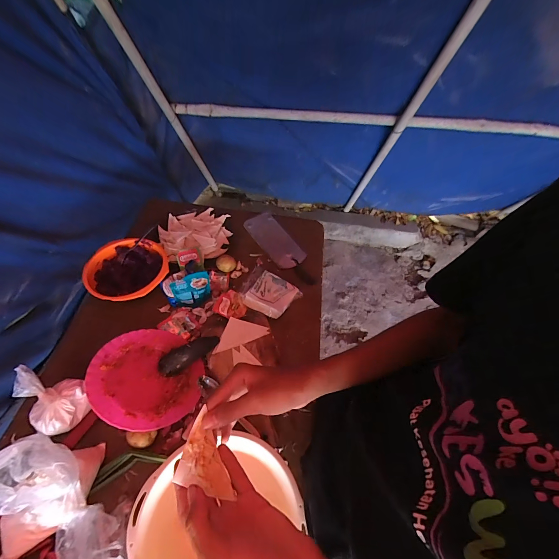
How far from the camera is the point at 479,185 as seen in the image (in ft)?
5.419

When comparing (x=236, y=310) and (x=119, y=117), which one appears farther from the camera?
(x=119, y=117)

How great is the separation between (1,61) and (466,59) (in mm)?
1317

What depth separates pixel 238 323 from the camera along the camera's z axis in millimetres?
722

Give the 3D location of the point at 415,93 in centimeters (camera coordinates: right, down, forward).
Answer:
(50.8, -69.5, 108.3)

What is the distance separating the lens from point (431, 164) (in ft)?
4.884

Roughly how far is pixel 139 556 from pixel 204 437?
0.275m

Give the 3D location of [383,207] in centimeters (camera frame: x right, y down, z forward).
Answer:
(71.0, -48.7, 196.9)

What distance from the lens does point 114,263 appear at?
79.2 centimetres

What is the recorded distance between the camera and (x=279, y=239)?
0.937 metres

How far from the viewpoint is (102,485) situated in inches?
20.46

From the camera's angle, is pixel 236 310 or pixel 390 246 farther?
pixel 390 246

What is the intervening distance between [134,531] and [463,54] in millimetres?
1446

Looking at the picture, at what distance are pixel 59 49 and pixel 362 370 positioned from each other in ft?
3.732

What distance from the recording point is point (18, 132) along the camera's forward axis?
767mm

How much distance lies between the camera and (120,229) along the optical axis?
1.176 m

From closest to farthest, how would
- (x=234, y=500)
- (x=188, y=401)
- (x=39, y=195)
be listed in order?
(x=234, y=500) → (x=188, y=401) → (x=39, y=195)

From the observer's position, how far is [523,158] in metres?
1.399

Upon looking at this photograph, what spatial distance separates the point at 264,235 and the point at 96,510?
73.7 cm

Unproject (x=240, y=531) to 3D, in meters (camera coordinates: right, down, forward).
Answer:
(-0.032, 0.202, 0.233)

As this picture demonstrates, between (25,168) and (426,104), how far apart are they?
4.470 feet

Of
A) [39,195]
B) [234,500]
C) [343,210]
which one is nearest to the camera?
[234,500]

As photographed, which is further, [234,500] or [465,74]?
[465,74]
